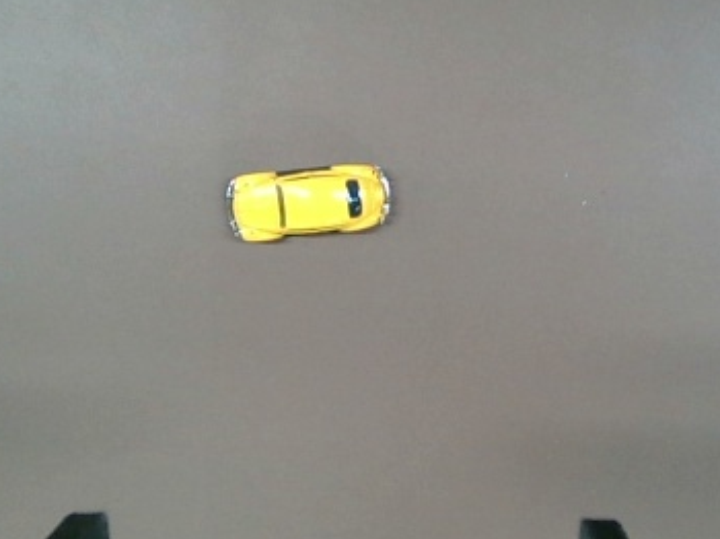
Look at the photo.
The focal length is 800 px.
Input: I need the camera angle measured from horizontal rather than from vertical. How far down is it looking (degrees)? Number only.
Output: 82
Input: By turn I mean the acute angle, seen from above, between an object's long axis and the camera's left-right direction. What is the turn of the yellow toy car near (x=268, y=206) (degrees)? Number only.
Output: 4
